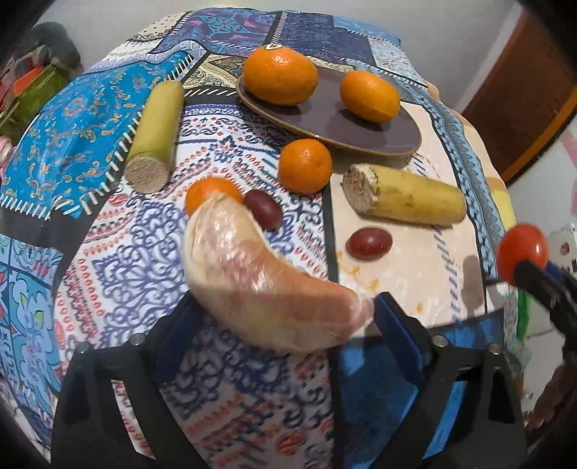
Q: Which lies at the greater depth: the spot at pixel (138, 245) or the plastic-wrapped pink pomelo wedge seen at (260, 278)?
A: The spot at pixel (138, 245)
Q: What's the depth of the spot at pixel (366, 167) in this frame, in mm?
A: 134 mm
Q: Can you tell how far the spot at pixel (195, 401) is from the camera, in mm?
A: 78 mm
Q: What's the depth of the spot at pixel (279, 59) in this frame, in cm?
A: 13.5 cm
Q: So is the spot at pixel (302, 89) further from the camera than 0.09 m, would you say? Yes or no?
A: Yes
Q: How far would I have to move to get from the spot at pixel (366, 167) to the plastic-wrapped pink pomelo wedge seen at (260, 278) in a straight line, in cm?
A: 9.9 cm
